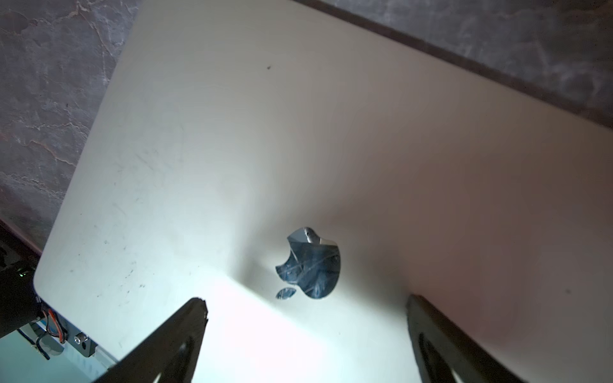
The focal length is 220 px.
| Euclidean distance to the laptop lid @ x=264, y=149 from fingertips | 3.0 in |
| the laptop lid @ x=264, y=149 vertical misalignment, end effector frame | up 2.1 in |
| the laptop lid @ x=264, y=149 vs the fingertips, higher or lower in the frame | higher |
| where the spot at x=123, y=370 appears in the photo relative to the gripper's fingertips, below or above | below |
